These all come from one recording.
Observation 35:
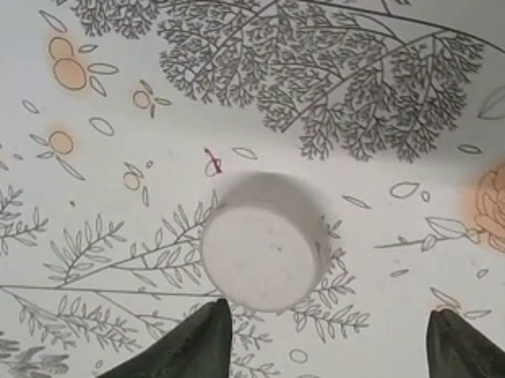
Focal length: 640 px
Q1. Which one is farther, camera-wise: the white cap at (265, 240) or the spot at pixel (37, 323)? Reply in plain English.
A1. The spot at pixel (37, 323) lies farther out.

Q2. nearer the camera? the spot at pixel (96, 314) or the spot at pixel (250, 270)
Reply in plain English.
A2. That's the spot at pixel (250, 270).

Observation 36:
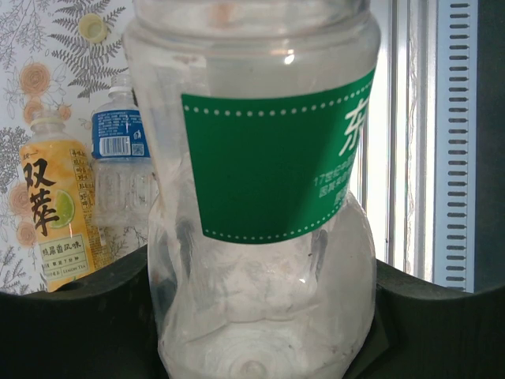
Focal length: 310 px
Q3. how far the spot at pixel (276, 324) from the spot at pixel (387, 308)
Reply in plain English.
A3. approx 1 inch

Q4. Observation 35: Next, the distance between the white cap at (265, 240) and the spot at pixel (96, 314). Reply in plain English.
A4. My estimate is 4 inches.

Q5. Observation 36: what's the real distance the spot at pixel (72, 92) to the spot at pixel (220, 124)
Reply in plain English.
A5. Roughly 15 inches.

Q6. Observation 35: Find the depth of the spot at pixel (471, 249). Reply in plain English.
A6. Its depth is about 7 inches.

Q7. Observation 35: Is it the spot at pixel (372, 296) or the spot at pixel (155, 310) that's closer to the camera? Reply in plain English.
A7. Closer: the spot at pixel (372, 296)

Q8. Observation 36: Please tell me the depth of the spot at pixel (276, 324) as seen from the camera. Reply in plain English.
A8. 3 inches or so.

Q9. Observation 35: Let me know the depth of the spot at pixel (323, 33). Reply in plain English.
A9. About 7 inches.

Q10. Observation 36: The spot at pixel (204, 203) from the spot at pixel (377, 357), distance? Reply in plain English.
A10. roughly 2 inches

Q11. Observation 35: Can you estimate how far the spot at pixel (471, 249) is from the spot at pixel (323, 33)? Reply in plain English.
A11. 3 inches or so.

